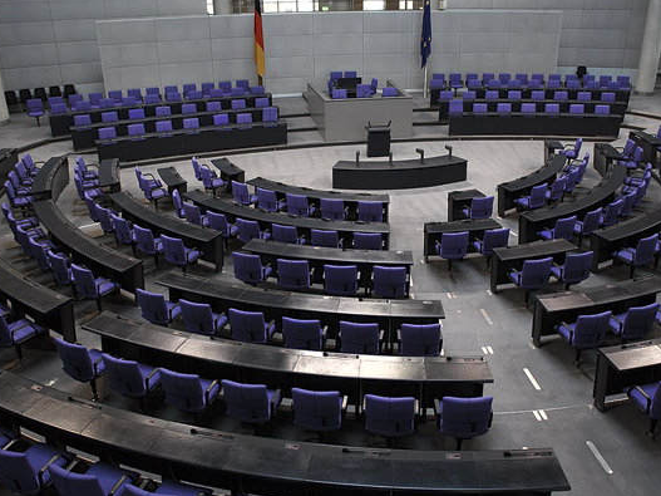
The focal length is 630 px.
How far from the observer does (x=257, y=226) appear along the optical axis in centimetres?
1185

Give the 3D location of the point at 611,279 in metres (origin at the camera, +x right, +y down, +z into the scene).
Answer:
(5.01, 0.56, 11.09)

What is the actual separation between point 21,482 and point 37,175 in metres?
10.5

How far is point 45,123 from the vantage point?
21.7 meters

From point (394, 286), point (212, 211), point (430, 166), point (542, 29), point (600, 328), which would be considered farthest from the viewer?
point (542, 29)

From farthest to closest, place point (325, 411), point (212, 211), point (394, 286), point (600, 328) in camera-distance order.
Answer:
point (212, 211) → point (394, 286) → point (600, 328) → point (325, 411)

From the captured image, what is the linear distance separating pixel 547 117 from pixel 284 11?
1119cm

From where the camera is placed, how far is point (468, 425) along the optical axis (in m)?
6.74

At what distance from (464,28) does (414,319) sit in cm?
1922

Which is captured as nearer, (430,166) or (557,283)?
(557,283)

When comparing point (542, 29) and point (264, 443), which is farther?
point (542, 29)

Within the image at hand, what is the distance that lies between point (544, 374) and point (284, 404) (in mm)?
3506

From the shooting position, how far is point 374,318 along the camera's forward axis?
854cm

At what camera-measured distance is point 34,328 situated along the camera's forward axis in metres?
8.80

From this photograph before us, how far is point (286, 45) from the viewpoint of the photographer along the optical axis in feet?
79.3

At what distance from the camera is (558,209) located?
12.5m

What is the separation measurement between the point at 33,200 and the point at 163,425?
927 centimetres

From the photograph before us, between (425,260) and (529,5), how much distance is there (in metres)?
18.0

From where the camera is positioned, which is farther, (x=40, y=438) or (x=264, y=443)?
(x=40, y=438)

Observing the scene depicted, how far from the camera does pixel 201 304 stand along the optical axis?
28.8 feet

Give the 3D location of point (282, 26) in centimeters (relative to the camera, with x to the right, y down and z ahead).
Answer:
(-181, -841, 2393)

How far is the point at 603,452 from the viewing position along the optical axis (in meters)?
6.91

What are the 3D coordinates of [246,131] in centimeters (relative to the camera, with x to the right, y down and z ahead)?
(-255, -355, 1913)
